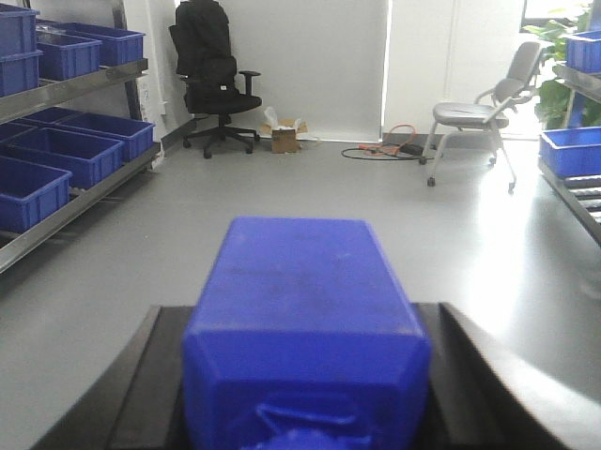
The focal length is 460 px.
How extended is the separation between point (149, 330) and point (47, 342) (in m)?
1.84

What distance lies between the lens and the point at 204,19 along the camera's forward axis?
3.43 meters

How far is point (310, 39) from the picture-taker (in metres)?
3.65

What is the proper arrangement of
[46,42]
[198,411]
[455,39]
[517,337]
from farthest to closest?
[455,39] → [46,42] → [517,337] → [198,411]

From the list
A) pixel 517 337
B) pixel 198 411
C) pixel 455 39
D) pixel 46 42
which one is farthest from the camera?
pixel 455 39

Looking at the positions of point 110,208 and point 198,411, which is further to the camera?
point 110,208

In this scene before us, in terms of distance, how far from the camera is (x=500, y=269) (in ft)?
6.69

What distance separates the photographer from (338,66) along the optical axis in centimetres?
367.1

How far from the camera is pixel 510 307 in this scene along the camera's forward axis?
1794 mm

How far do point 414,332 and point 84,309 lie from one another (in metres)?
1.98

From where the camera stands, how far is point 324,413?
0.231 ft

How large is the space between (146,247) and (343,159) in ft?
5.48

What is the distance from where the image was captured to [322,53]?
3.67 metres

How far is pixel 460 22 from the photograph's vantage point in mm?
3311

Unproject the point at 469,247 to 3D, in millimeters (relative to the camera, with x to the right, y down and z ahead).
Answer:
(804, 182, 2218)

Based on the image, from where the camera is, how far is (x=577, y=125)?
2560mm

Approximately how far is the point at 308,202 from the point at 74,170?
1.25 metres

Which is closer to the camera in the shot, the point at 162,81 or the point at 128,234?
the point at 128,234

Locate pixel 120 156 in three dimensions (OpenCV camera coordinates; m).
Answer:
(-0.983, -0.296, 2.585)

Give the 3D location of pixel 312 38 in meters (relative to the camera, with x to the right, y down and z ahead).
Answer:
(0.102, -1.333, 3.644)

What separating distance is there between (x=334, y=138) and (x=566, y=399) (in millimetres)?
3866

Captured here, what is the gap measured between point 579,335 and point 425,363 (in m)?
1.88

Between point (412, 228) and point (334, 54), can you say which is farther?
point (334, 54)
